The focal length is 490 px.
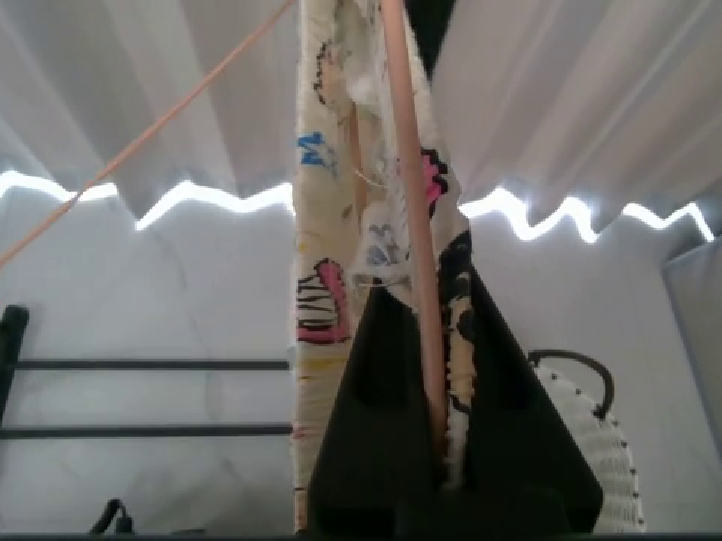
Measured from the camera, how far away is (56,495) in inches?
38.72

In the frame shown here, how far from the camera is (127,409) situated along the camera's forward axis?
105.2 centimetres

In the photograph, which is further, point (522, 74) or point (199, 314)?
point (199, 314)

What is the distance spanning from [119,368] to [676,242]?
1.462 meters

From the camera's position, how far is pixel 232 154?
1.050m

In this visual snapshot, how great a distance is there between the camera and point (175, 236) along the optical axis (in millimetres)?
1189

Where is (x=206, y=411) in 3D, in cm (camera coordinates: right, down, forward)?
(-33.2, 30.5, 106.7)

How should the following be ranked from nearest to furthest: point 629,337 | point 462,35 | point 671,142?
point 462,35 → point 671,142 → point 629,337

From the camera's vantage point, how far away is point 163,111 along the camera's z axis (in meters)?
0.971

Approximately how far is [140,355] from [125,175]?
399mm

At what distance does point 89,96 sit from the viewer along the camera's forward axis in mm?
893

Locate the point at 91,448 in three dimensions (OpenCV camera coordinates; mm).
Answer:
(-556, 368, 1019)

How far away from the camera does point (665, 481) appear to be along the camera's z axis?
110.8 centimetres

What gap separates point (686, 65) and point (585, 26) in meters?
0.214

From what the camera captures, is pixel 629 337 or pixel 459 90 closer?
pixel 459 90

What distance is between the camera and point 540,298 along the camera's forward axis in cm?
124.3

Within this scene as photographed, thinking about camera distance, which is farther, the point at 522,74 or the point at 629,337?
the point at 629,337

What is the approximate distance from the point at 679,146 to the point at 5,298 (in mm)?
1516

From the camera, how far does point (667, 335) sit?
1.243m

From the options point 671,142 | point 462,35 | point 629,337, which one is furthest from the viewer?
point 629,337

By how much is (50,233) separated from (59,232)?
0.023 m

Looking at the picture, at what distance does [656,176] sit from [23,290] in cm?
148.6

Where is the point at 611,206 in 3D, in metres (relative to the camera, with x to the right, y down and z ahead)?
(0.662, -0.169, 1.251)
